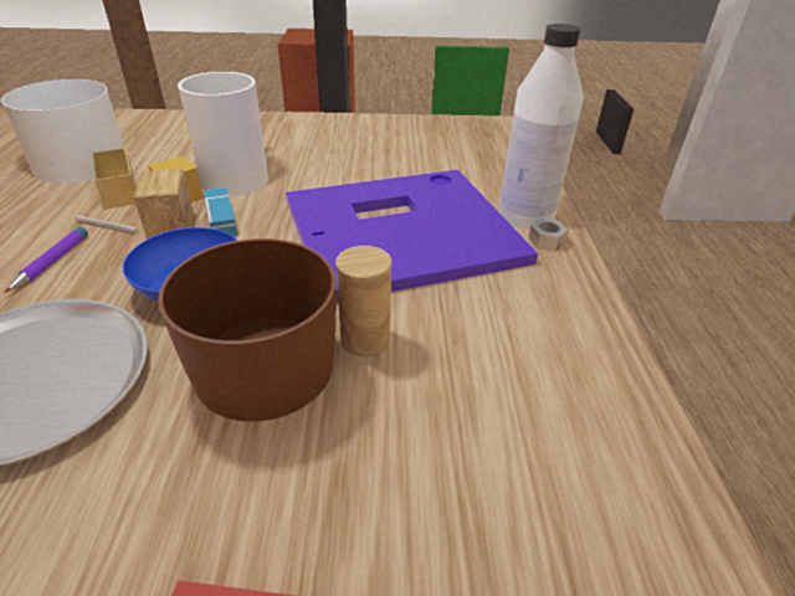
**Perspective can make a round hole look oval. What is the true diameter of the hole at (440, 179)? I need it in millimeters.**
26

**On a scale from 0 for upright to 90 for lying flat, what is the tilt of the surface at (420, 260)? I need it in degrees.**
90

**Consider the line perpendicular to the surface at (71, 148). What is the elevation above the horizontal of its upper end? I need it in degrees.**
0

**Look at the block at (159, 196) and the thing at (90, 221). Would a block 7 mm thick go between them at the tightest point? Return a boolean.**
true

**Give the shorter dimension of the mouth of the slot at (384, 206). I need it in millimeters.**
34

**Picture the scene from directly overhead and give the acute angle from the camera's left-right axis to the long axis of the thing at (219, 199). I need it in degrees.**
70

